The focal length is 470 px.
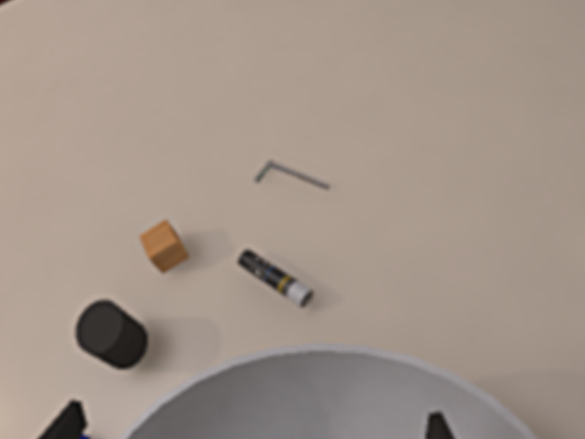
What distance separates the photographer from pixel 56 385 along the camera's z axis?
0.236 m

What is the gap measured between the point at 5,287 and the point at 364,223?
24.7 centimetres

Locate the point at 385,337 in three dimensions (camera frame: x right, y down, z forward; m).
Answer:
(0.044, 0.056, 0.215)

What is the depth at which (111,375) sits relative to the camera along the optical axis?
0.232 m

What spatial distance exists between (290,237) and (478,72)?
182 millimetres

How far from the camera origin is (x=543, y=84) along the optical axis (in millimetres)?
288

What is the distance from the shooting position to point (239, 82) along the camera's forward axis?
344mm

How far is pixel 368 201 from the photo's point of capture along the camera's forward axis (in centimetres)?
26.0

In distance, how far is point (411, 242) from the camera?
0.241 metres

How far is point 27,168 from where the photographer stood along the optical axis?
1.153 ft

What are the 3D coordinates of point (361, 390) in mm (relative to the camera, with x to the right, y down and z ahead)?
(27, 67, 174)

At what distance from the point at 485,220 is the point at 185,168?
0.190m

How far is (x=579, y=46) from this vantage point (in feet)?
1.006

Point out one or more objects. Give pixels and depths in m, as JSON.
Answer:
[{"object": "cylinder", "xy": [111, 335], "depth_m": 0.214}, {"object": "battery", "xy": [275, 277], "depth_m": 0.233}, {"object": "cube", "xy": [163, 246], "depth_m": 0.249}, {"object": "hex key", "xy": [290, 172], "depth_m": 0.279}]
